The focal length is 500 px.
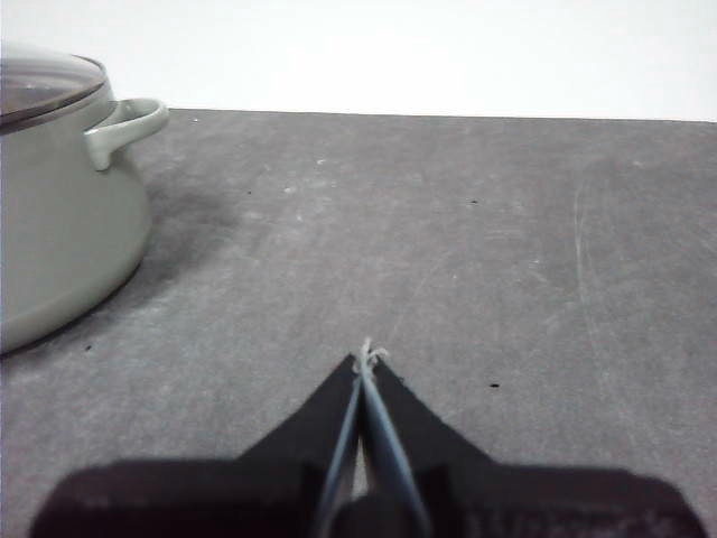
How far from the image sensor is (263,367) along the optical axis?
0.977 feet

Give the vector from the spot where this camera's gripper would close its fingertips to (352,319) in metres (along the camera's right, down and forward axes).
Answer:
(-0.010, 0.009, 0.202)

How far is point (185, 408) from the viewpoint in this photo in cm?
27.2

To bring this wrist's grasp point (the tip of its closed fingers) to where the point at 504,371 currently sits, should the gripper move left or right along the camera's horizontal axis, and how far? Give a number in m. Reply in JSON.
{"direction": "right", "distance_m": 0.080}

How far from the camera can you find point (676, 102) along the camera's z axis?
67.5 cm

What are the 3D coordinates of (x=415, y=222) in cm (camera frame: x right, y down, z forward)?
(4.3, -4.0, 45.3)

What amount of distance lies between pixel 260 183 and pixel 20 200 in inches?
10.93

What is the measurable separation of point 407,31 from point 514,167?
243 mm

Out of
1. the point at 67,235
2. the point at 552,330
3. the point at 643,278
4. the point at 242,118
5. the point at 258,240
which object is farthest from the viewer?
the point at 242,118

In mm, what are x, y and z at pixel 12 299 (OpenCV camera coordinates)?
(-189, 17, 270)

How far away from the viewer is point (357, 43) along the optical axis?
26.26 inches

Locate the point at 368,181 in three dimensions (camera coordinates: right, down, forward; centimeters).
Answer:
(0.1, -9.1, 53.1)

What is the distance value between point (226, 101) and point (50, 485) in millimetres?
600

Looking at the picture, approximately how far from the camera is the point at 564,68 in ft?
2.176

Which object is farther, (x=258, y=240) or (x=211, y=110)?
(x=211, y=110)

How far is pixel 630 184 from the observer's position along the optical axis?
52.0 centimetres

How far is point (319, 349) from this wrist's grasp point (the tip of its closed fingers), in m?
0.182

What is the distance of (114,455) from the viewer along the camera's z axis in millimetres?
247

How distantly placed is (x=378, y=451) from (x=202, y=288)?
28.9 cm

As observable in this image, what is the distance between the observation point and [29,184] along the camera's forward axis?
0.863ft

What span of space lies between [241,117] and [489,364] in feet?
1.833

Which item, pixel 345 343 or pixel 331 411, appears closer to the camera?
pixel 331 411

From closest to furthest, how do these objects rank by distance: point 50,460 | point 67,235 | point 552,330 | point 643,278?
1. point 50,460
2. point 67,235
3. point 552,330
4. point 643,278

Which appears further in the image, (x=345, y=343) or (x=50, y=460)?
(x=345, y=343)

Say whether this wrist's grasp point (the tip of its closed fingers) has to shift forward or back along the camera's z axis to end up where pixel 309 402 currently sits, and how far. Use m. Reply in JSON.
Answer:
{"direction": "back", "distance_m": 0.034}

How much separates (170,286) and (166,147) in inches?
12.22

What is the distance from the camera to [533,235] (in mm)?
431
